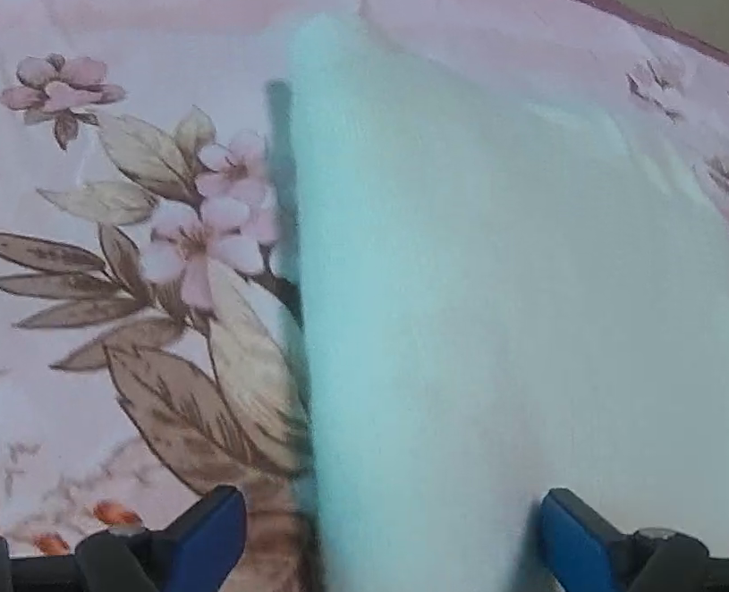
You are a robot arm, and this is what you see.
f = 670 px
Q: Need depth of point [525, 410] from the camera. (Unit: cm) Just the number.
A: 15.9
Q: Q: distance between point [109, 28] and point [536, 572]? (Unit: cm) Just the number.
A: 27.8
Q: What's the distance from my viewpoint to point [536, 572]? (Unit: cm) Just the number.
A: 13.7
Q: Compute the norm of the vector from point [99, 111] to point [215, 81]. (Unit: cm) Just the number.
A: 5.5
Q: depth of point [215, 81]
(Unit: cm) Just the number.
A: 27.0
